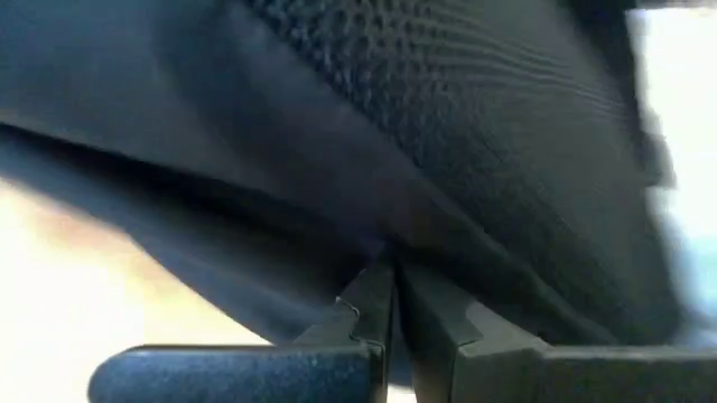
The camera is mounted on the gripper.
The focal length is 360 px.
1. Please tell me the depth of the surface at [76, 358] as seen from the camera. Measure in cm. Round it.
13cm
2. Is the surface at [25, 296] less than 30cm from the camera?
yep
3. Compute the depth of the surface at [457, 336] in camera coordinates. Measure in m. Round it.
0.06m
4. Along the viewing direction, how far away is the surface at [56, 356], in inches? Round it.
5in
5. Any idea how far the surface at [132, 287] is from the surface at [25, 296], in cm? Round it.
3cm
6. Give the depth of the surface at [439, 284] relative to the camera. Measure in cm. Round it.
8cm
